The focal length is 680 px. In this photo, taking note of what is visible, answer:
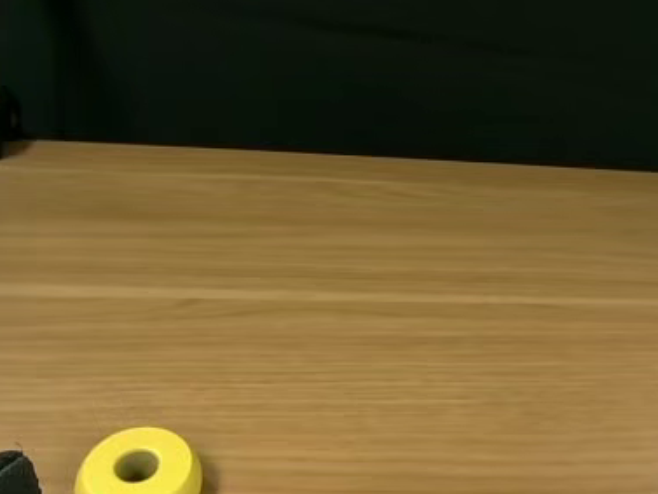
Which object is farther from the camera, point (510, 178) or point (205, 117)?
point (205, 117)

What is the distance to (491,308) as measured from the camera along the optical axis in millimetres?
430

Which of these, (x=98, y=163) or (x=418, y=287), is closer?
(x=418, y=287)

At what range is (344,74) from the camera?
0.675m

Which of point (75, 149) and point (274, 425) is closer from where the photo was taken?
point (274, 425)

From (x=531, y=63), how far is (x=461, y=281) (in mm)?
324

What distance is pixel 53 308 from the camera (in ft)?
1.303

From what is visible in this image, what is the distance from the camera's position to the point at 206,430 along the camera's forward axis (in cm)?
32.3

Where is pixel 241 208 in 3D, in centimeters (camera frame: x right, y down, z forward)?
(-6.6, -2.9, 52.3)

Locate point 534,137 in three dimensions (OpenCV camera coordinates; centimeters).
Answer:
(21.8, -11.6, 70.8)

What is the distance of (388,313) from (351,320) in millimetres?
24

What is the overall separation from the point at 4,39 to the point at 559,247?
54.2cm

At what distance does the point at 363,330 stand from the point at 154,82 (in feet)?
1.300

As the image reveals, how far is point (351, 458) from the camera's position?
31.3 centimetres

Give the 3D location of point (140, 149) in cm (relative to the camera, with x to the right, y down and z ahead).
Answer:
(-16.6, -8.6, 60.6)

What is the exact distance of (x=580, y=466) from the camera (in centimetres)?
31.7

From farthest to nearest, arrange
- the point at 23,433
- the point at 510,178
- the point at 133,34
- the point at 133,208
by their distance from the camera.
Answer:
1. the point at 133,34
2. the point at 510,178
3. the point at 133,208
4. the point at 23,433

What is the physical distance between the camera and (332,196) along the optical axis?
21.80 inches

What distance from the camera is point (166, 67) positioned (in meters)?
0.667

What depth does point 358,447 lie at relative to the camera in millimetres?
320

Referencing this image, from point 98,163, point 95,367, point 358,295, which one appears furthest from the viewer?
point 98,163

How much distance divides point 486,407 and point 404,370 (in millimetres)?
48

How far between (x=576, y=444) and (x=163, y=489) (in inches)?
7.77
